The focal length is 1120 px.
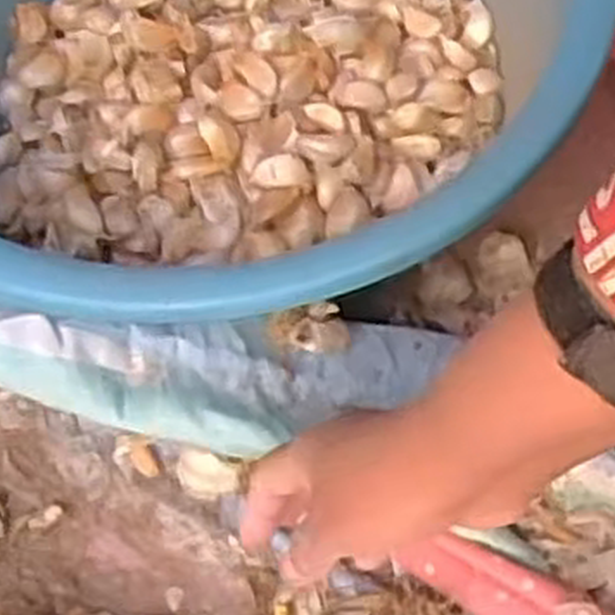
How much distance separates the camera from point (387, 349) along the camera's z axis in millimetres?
591

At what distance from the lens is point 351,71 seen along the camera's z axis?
69.1cm

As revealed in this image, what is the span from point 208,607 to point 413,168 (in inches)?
10.61

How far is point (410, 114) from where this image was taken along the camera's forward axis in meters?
0.666

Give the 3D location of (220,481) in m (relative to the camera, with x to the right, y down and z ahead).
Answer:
(-0.046, 0.092, 0.613)

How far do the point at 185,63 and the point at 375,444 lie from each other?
370mm

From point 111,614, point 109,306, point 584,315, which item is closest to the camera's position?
point 584,315

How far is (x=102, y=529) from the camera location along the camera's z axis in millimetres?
619

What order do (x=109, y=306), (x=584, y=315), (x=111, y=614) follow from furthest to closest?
(x=111, y=614) → (x=109, y=306) → (x=584, y=315)

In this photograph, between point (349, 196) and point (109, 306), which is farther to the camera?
point (349, 196)

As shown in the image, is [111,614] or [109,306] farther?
[111,614]

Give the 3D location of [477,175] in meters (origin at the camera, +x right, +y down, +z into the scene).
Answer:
(0.081, -0.063, 0.526)

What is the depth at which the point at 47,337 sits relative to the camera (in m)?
0.544

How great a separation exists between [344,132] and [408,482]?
12.12 inches

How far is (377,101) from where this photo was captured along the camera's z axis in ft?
2.221

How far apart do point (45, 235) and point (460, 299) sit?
9.62 inches

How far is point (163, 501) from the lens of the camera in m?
0.627

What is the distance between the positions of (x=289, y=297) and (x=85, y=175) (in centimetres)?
21.7

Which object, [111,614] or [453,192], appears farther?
[111,614]

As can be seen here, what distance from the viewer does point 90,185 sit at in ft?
2.177

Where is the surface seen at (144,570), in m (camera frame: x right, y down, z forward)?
(-0.086, 0.140, 0.617)

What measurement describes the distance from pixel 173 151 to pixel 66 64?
0.387ft

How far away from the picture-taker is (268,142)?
666mm
